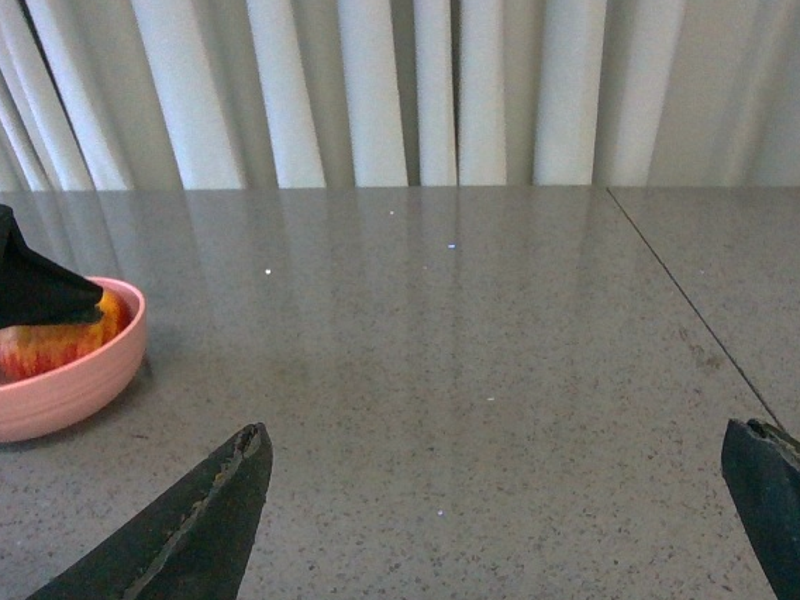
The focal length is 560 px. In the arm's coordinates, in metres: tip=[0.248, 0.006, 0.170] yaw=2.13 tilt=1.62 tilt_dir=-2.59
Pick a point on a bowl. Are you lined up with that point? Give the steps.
Bowl: at (54, 395)
Going straight down, the gripper lands: below the picture
Gap right in the picture ≈ -0.205 m
Gap up in the picture ≈ 0.153 m
Picture right, in the arm's axes = (cos(yaw), sin(yaw)) = (cos(2.13), sin(2.13)) = (-0.531, 0.848)
Picture up, in the arm's axes = (-sin(yaw), cos(yaw)) = (-0.848, -0.531)
Move = gap right × picture right + gap up × picture up = -0.205 × (-0.531, 0.848) + 0.153 × (-0.848, -0.531) = (-0.021, -0.255) m
New position = tip + move = (0.248, 0.006) + (-0.021, -0.255) = (0.227, -0.249) m
Distance to move = √((-0.021)² + (-0.255)²) = 0.256 m
Lined up (within 0.02 m)? 0.256 ≥ 0.02, so no
